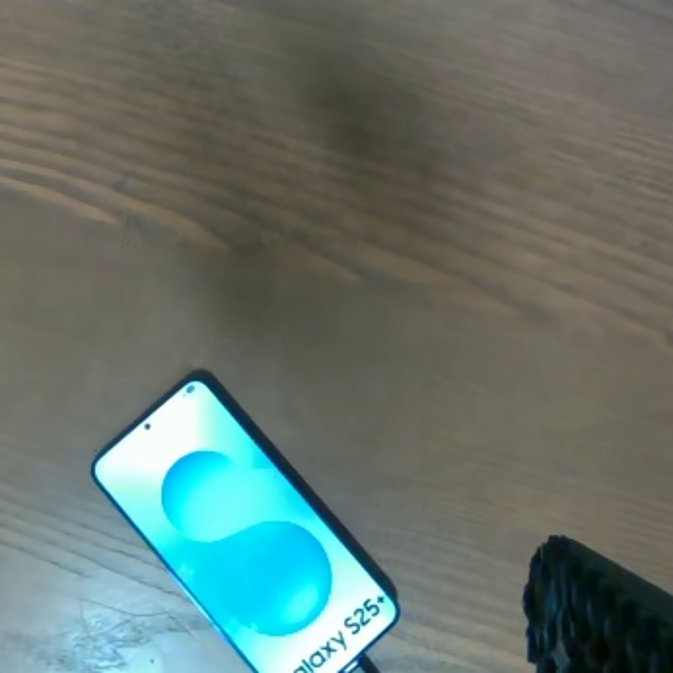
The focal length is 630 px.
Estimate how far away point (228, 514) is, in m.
0.311
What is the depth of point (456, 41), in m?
0.361
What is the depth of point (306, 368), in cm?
33.2
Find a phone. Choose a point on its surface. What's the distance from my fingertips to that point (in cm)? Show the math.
Where the fingertips would meet: at (241, 574), depth ≈ 9.5 cm
Phone: at (275, 572), depth ≈ 30.8 cm
Forward = object depth - fingertip depth = 30.8 - 9.5 = 21.3 cm
Right of the fingertips ≈ 1.4 cm
Down from the fingertips ≈ 7.5 cm
Distance = √(forward² + right² + down²) = √(21.3² + 1.4² + 7.5²) = 22.6 cm
